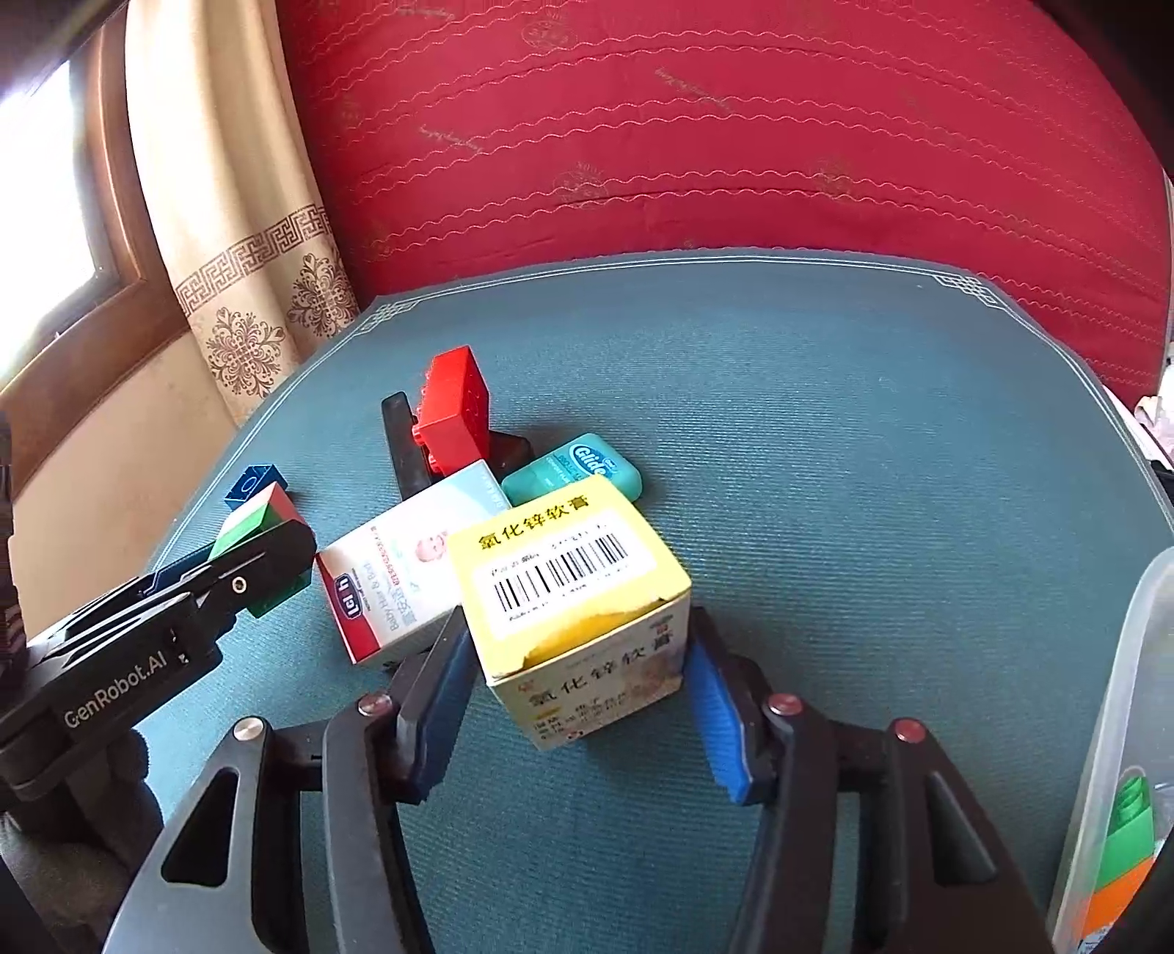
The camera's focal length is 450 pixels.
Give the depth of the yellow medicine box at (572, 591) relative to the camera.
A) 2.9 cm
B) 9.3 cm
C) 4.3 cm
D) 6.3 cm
B)
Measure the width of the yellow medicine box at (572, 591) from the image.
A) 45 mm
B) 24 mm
A)
